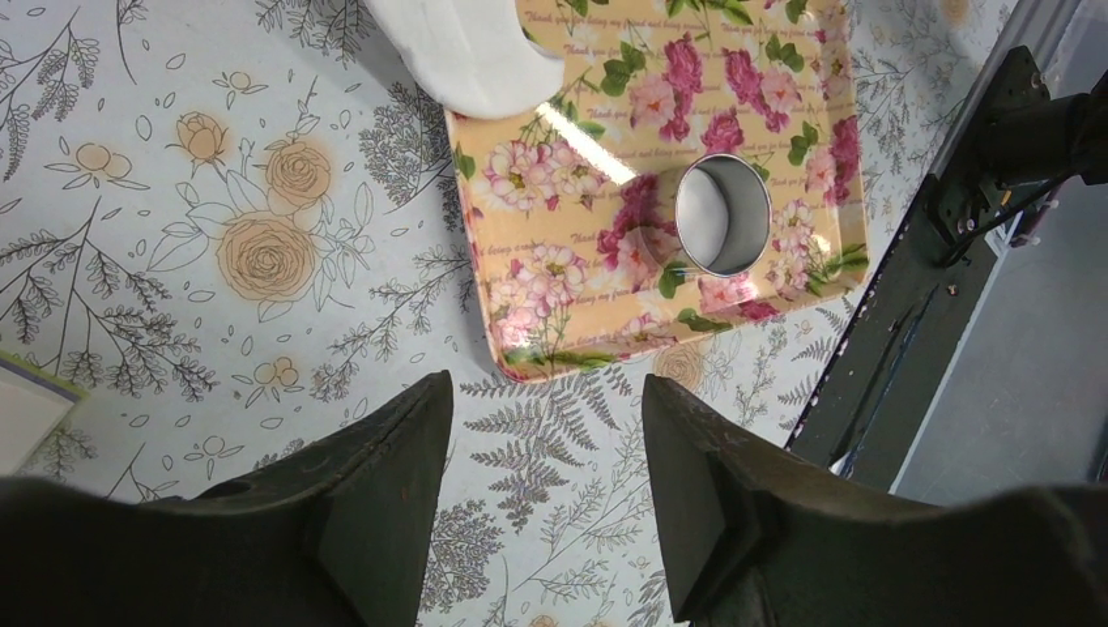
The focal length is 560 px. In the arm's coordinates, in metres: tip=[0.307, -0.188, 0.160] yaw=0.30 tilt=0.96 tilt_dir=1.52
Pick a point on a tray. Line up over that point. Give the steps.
Tray: at (702, 77)
Spot straight below the gripper: (423, 357)
Gap right in the image ~ 0.167 m
Gap up in the image ~ 0.169 m
Image right, in the arm's axes = (cos(yaw), sin(yaw)) = (cos(0.30), sin(0.30)) = (0.955, 0.296)
Image up, in the arm's axes = (-sin(yaw), cos(yaw)) = (-0.296, 0.955)
Move = gap right * image right + gap up * image up = 0.167 * (0.955, 0.296) + 0.169 * (-0.296, 0.955) = (0.109, 0.211) m
Target = tip + move = (0.307, -0.188) + (0.109, 0.211) = (0.416, 0.023) m
Distance to move = sqrt(0.109**2 + 0.211**2) = 0.237 m
Already lined up (within 0.02 m)? 0.237 >= 0.02, so no
